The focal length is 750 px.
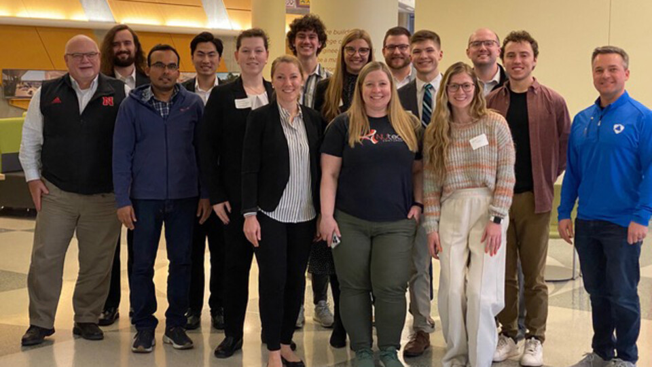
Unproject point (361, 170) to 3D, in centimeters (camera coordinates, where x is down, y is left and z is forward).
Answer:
(-6, -18, 379)

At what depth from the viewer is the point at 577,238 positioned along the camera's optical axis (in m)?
3.91

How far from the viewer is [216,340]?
14.9 feet

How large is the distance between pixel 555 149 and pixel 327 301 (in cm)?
189

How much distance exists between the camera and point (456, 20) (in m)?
8.12

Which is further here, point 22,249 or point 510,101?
point 22,249

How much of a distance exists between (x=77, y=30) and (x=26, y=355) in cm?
1169

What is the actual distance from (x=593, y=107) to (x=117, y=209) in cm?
268

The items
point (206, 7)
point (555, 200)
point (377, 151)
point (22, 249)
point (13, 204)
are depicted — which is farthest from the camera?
point (206, 7)

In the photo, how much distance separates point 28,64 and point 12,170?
18.2 ft

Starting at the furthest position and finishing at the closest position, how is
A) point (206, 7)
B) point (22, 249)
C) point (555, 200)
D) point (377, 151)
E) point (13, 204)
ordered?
1. point (206, 7)
2. point (13, 204)
3. point (22, 249)
4. point (555, 200)
5. point (377, 151)

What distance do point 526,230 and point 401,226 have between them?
0.78m

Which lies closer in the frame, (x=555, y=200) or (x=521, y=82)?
(x=521, y=82)

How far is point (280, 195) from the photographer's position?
12.6ft

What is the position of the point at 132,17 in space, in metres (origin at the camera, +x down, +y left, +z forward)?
(-3.49, 4.08, 15.67)

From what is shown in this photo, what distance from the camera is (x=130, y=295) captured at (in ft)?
14.8

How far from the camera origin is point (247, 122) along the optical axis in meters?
3.91

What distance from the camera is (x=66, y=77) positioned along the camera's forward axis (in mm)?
4438

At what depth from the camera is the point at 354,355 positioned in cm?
430

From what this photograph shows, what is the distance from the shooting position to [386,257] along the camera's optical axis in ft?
12.5

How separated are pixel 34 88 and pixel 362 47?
1142cm

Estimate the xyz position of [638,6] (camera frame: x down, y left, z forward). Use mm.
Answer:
(-1749, -3092, 7367)

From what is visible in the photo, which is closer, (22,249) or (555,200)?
(555,200)
